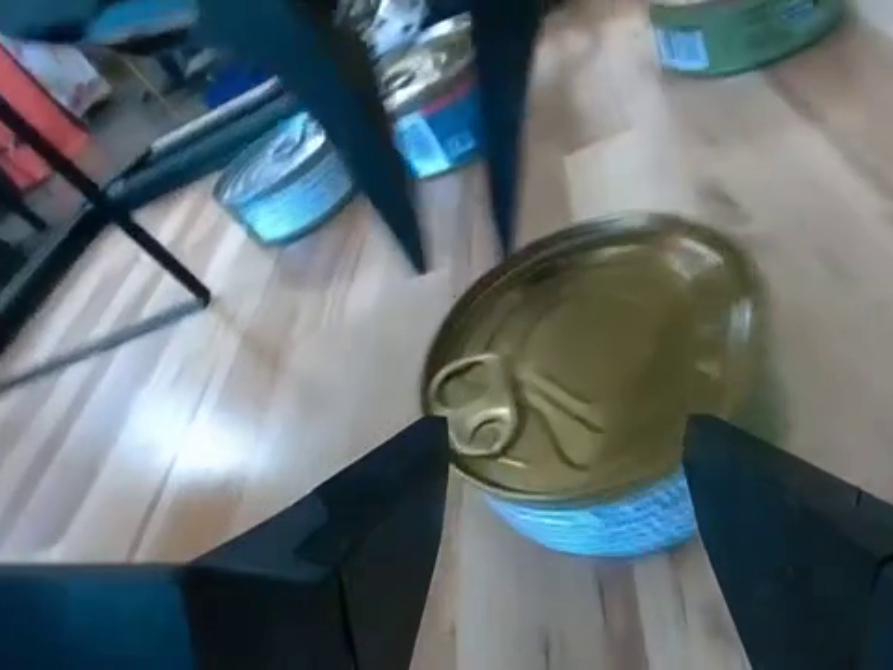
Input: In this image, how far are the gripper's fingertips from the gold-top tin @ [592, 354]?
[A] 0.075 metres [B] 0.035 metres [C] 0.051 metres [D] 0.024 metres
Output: [B]
